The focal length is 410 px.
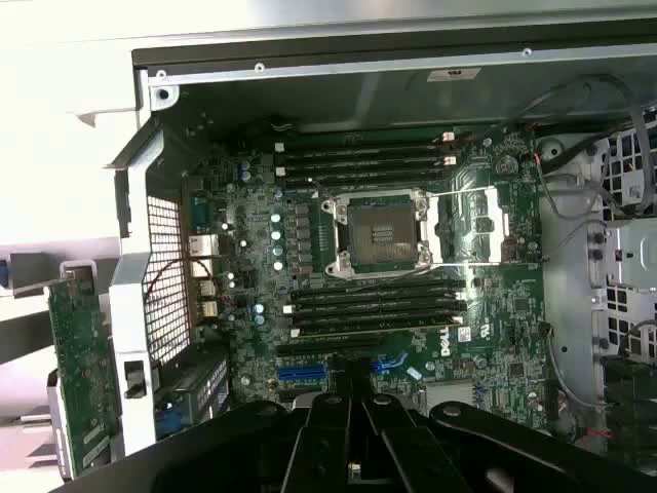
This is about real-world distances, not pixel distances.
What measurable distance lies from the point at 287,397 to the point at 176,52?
10.97 inches

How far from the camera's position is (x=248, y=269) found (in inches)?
13.86

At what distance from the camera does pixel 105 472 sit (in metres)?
0.075

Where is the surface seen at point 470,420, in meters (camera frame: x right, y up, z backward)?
(0.035, -0.042, -0.099)

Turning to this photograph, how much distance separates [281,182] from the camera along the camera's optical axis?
0.350 metres

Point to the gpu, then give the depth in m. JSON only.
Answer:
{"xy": [78, 359], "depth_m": 0.306}

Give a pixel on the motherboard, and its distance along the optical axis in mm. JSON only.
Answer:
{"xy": [380, 267], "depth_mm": 353}

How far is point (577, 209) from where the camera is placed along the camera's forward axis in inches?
14.48

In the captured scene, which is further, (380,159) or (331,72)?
(380,159)

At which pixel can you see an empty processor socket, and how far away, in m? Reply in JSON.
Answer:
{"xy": [375, 231], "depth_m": 0.352}

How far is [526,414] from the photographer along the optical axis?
0.360 m

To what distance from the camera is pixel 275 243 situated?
35.2 cm

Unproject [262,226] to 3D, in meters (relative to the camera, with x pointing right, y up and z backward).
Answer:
(-0.057, 0.022, -0.351)

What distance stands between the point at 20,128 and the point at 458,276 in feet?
1.373

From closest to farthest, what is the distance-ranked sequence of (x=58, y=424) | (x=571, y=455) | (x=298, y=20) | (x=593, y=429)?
1. (x=571, y=455)
2. (x=298, y=20)
3. (x=58, y=424)
4. (x=593, y=429)

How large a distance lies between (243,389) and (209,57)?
26.9 centimetres

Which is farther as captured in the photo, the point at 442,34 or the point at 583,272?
the point at 583,272

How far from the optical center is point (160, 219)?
0.270 m

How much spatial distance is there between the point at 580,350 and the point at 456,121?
0.242 metres

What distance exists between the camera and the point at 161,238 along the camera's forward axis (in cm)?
26.9
